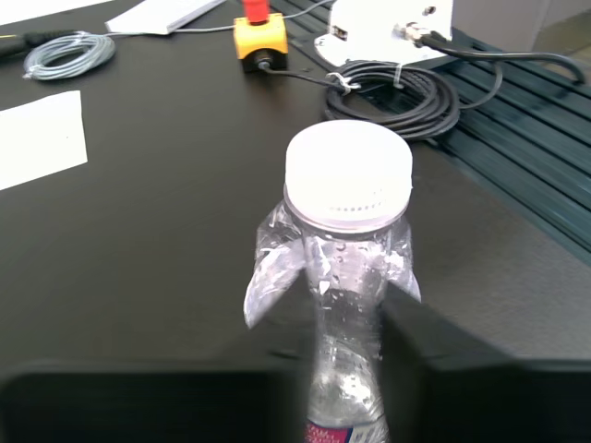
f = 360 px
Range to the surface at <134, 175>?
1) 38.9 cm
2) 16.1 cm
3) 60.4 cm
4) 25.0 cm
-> 1
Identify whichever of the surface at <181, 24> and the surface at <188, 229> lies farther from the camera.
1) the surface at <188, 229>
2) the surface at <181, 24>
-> 2
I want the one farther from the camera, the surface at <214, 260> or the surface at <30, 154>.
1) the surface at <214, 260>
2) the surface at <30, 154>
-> 2
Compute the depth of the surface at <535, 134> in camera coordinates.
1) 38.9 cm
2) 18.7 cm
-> 1
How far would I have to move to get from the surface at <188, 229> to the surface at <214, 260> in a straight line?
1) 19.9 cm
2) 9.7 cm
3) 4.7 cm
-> 3
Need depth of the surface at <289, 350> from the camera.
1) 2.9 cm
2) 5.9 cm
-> 2
